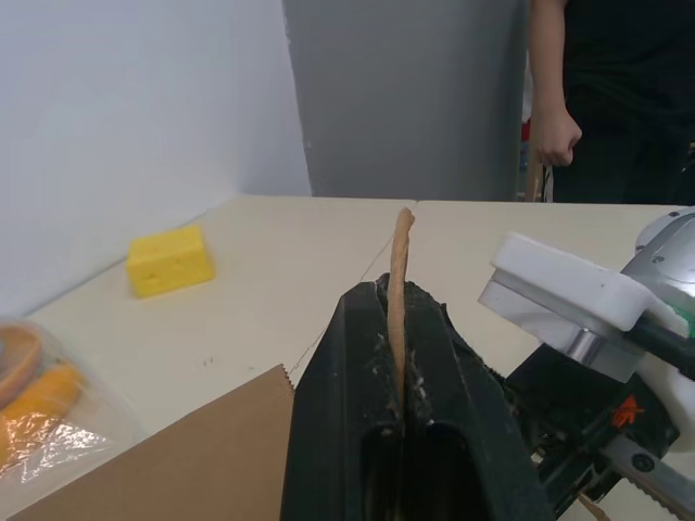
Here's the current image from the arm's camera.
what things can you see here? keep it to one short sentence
a black gripper holding a thin brown stick, a yellow block, a brown sheet, a clear bag with orange things in it, some white and black equipment, and part of a person.
Please tell me the depth of the spot at column 506, row 251 as seen from the camera. Roughly is fine.
12 cm
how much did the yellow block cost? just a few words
can't tell from a photo
camera to the spot at column 583, row 407 distance pls
Roughly is fine.
14 cm
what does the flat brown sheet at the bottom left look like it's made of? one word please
cardboard
Can you see whether the spot at column 279, row 52 or the spot seen at column 401, row 294 is farther from the camera?
the spot at column 279, row 52
